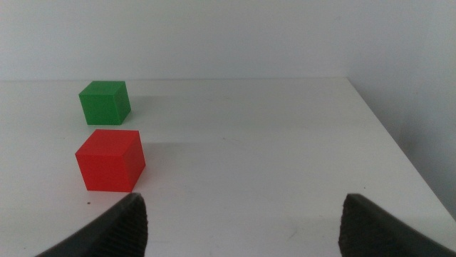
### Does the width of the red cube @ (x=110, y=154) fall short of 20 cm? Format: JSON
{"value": true}

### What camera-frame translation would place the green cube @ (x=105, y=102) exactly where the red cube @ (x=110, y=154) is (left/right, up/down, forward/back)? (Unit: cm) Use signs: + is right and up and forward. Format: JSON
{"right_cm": 5.5, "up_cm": -6.6, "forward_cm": -13.2}

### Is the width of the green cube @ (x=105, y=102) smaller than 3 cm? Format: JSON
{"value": false}

